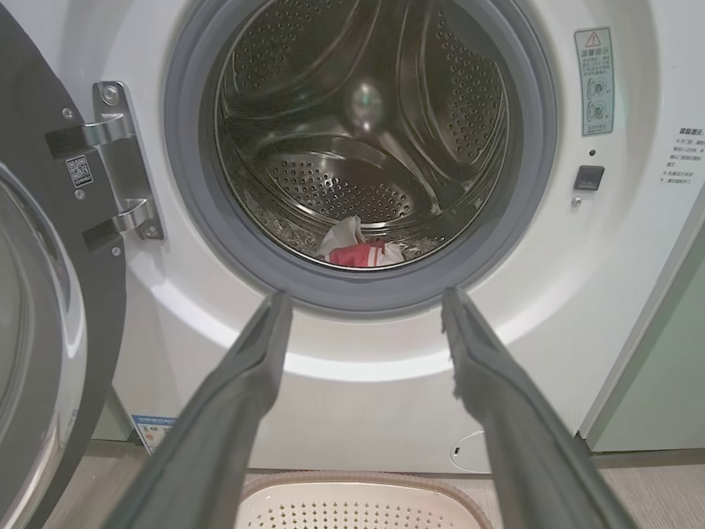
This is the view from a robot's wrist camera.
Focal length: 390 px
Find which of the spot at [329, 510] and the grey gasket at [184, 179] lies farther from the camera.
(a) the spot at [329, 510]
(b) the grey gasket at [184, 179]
(a) the spot at [329, 510]

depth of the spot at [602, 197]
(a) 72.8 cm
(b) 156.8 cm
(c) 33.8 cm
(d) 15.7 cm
(c) 33.8 cm

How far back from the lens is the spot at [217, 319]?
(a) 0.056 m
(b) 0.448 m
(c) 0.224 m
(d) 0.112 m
(b) 0.448 m

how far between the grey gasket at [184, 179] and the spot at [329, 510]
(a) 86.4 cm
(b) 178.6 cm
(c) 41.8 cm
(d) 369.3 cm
(c) 41.8 cm

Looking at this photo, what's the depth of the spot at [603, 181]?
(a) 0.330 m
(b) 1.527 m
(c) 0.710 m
(a) 0.330 m

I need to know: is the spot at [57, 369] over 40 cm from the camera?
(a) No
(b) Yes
(a) No

